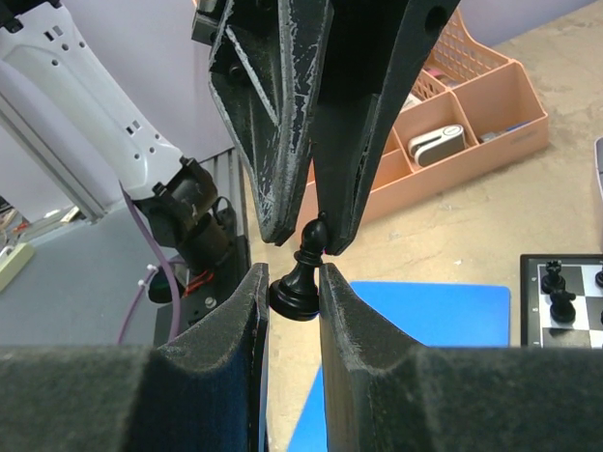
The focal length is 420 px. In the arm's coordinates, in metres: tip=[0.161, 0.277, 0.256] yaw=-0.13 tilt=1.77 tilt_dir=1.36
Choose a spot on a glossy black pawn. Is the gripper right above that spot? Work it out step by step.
Glossy black pawn: pixel (300, 291)
Where the gripper would land: (295, 269)
Offset right in the image ≈ 0.004 m
Offset up in the image ≈ -0.017 m
Image right, in the arm's axes = (cos(yaw), sin(yaw)) = (cos(-0.13), sin(-0.13)) = (0.992, -0.130)
Image up, in the arm's axes = (-sin(yaw), cos(yaw)) = (0.130, 0.992)
Move = offset right · image right + offset up · image up = 0.004 · (0.992, -0.130) + (-0.017) · (0.130, 0.992) = (0.002, -0.017) m
Target = tip + move = (0.161, 0.277) + (0.002, -0.017) = (0.163, 0.260) m
Distance to move = √(0.002² + (-0.017)²) = 0.017 m
Lined up (within 0.02 m)? 0.017 < 0.02, so yes
